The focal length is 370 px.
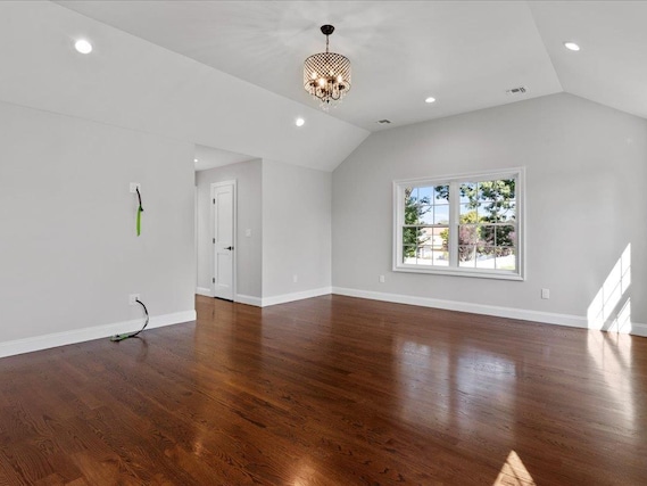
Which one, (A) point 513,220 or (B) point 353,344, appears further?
(A) point 513,220

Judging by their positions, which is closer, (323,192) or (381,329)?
(381,329)

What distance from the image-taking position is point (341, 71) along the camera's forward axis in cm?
332

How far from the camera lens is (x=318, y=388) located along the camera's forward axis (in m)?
2.88

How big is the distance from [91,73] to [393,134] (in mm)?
4574

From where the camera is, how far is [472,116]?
5617 mm

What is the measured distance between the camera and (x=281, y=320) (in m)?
5.17

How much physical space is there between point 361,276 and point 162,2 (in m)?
5.22

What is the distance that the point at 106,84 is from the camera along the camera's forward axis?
3796 mm

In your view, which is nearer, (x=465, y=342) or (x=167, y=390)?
(x=167, y=390)

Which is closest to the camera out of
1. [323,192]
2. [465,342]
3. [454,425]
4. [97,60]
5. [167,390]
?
[454,425]

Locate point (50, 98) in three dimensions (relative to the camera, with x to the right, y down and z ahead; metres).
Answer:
(-2.77, -1.47, 3.73)

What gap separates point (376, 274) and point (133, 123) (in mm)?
4503

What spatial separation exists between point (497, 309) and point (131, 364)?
4.78 m

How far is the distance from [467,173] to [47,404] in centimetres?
565

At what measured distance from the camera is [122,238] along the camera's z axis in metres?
4.46

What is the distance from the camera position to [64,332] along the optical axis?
3996 mm

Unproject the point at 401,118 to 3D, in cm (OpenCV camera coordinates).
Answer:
(127, -201, 596)

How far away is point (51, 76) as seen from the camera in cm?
351

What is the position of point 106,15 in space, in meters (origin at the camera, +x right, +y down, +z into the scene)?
(-1.80, -1.89, 3.05)

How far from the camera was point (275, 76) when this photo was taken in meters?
4.30

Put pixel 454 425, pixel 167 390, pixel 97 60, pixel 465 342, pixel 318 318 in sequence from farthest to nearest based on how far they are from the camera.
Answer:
pixel 318 318 > pixel 465 342 > pixel 97 60 > pixel 167 390 > pixel 454 425

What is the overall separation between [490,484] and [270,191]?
206 inches
